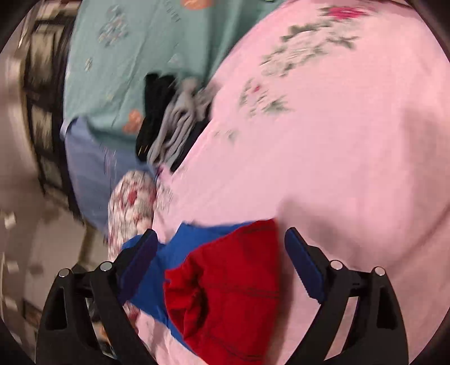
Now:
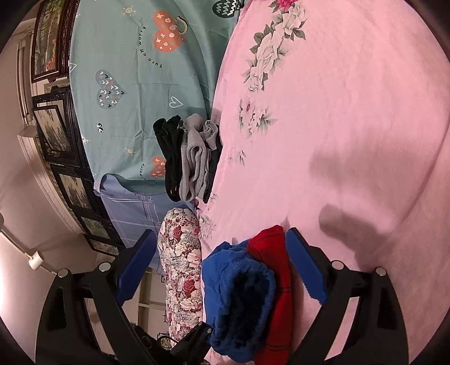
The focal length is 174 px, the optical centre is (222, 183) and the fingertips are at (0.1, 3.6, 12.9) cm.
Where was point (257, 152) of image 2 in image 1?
[256, 136]
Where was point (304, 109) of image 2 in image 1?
[333, 111]
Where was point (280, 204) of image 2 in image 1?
[273, 196]
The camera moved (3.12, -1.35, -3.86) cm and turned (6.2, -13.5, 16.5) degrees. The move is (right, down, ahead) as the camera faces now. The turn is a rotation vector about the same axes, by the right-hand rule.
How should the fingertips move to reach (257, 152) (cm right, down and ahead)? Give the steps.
Same point in image 1: (256, 136)
Lens distortion: small
Corrected for the turn = (256, 136) rotated by (-6.2, 13.5, -16.5) degrees = (286, 139)
Parallax in x = 286 - 257 = 29 px
Pixels from centre = 286 - 222 = 64 px
Depth = (focal length · move right - pixels from centre · move ahead) / parallax = (174 · 3.12 - 64 · (-3.86)) / 29 = (542.88 - (-247.04)) / 29 = 789.92 / 29 = 27.2 cm
Right of the camera ≈ 5.7 cm
Down from the camera ≈ -4.9 cm
Offset = (right, down, depth) - fingertips = (5.7, -4.9, 27.2) - (0.1, 3.6, 12.9) = (5.6, -8.5, 14.3) cm
Between the fingers? no
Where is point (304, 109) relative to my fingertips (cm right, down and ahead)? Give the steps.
Same point in image 1: (333, 111)
Lens distortion: too large to triangulate
Estimated depth ≈ 15.9 cm
Right of the camera ≈ 8.8 cm
Down from the camera ≈ -7.9 cm
Offset = (right, down, depth) - fingertips = (8.8, -7.9, 15.9) - (0.1, 3.6, 12.9) = (8.7, -11.5, 3.0) cm
Between the fingers? no
